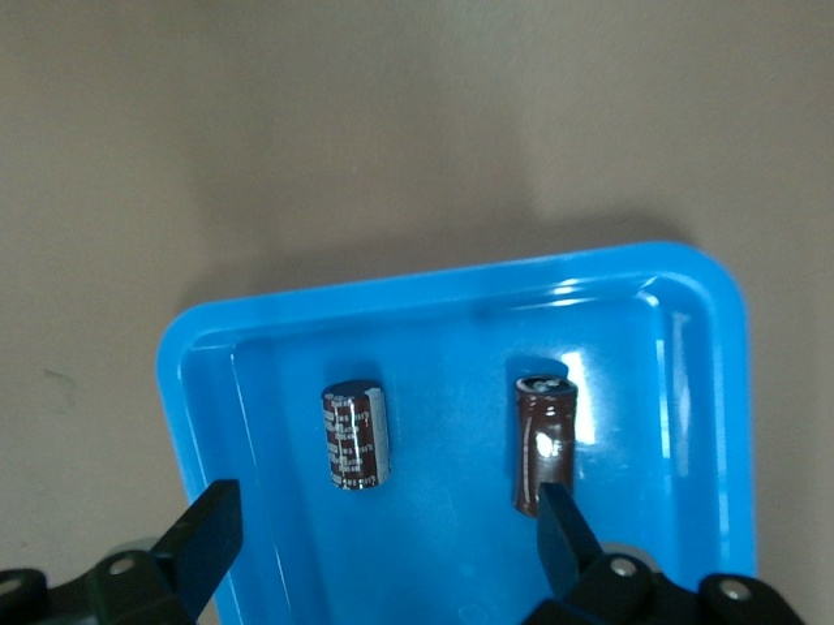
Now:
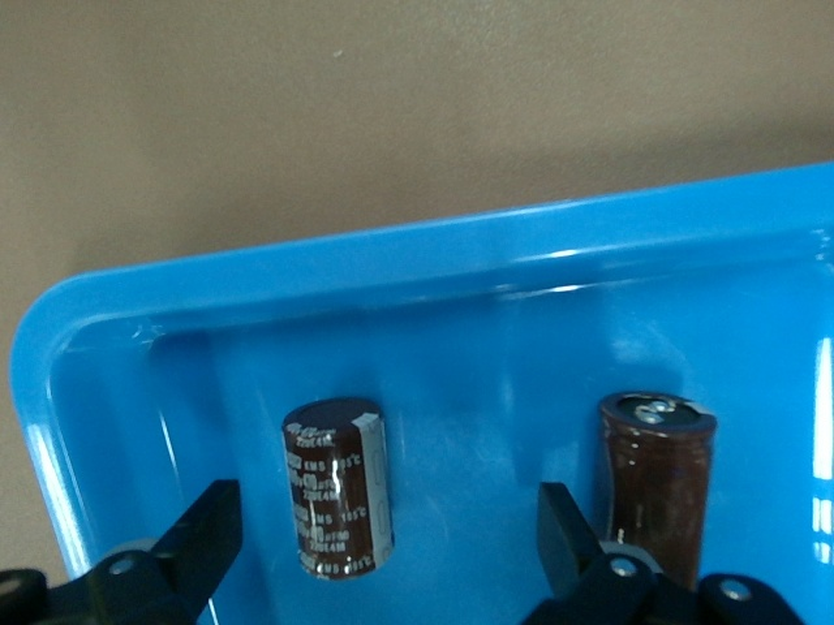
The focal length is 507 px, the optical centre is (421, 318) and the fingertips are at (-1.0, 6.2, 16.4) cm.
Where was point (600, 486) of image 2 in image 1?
[514, 431]
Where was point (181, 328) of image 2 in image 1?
[256, 336]
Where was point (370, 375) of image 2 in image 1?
[376, 365]
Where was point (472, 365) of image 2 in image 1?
[438, 357]
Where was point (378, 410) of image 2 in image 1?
[380, 386]
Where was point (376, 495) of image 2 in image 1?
[378, 438]
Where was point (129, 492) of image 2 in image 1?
[220, 440]
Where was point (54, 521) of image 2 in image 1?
[177, 460]
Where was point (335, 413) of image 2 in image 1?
[354, 387]
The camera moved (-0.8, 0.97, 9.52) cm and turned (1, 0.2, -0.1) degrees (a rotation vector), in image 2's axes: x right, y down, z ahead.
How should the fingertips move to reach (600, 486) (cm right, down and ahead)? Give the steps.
Same point in image 1: (514, 431)
Lens distortion: small
Without the rotation = (514, 431) rotated by (-1, -0.2, 0.1) degrees = (512, 440)
Shift in x = 512 − 600 = -88 px
Pixels from centre = 512 − 421 = 91 px
Depth = (focal length × move right − pixels from centre × move ahead) / shift = (507 × (-0.8) − 91 × 9.52) / (-88) = (-405.6 − 866.32) / (-88) = -1271.92 / (-88) = 14.5 cm
Right of the camera = (x − centre x) × depth / focal length = (600 − 421) × 14.5 / 507 = 5.1 cm
Down from the camera = (y − centre y) × depth / focal length = (486 − 318) × 14.5 / 507 = 4.8 cm
Offset = (right, down, depth) − fingertips = (5.1, 4.8, 14.5) − (-1.0, 6.2, 16.4) = (6.1, -1.4, -1.9) cm
Is that point where the fingertips would close? no
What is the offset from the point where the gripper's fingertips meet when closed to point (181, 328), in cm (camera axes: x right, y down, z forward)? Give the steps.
Same point in image 1: (256, 336)
Lens distortion: small
Without the rotation = (256, 336) rotated by (-1, -0.2, 0.1) degrees = (254, 345)
Shift in x = 254 − 181 = 73 px
Pixels from centre = 254 − 421 = -167 px
Depth = (focal length × move right − pixels from centre × move ahead) / shift = (507 × (-0.8) − (-167) × 9.52) / 73 = (-405.6 − (-1589.84)) / 73 = 1184.24 / 73 = 16.2 cm
Right of the camera = (x − centre x) × depth / focal length = (181 − 421) × 16.2 / 507 = -7.7 cm
Down from the camera = (y − centre y) × depth / focal length = (328 − 318) × 16.2 / 507 = 0.3 cm
Offset = (right, down, depth) − fingertips = (-7.7, 0.3, 16.2) − (-1.0, 6.2, 16.4) = (-6.7, -5.9, -0.2) cm
Is that point where the fingertips would close? no
